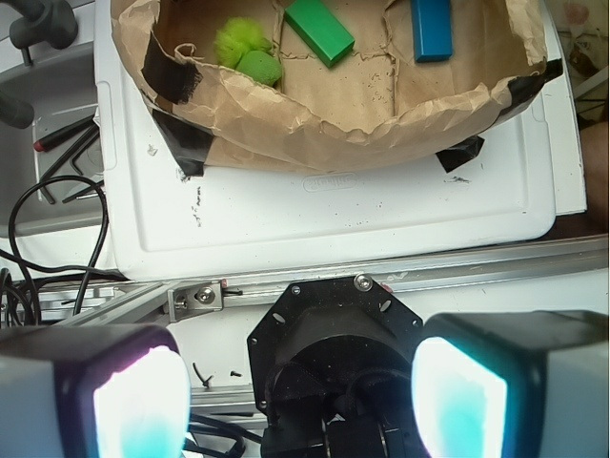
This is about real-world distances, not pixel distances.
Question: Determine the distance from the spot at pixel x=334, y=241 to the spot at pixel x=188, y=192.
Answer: 13.9 centimetres

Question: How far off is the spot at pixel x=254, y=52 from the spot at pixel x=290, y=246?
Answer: 17.3 centimetres

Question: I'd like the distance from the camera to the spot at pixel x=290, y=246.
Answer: 27.9 centimetres

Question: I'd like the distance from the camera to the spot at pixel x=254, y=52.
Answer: 26.9 centimetres

